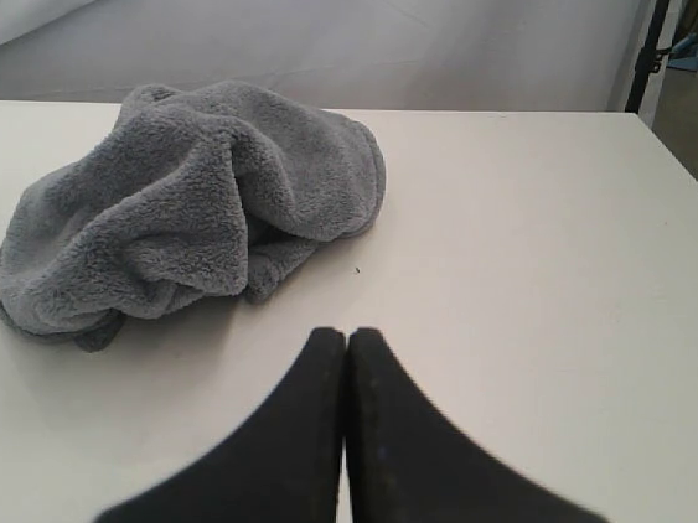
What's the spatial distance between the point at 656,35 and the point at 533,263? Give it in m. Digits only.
0.842
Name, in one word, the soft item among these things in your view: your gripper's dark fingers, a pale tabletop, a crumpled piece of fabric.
Cloth
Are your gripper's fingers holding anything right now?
No, your gripper's fingers are closed with nothing visible in them.
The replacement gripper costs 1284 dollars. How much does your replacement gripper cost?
1284 dollars
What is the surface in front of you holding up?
A crumpled grey cloth
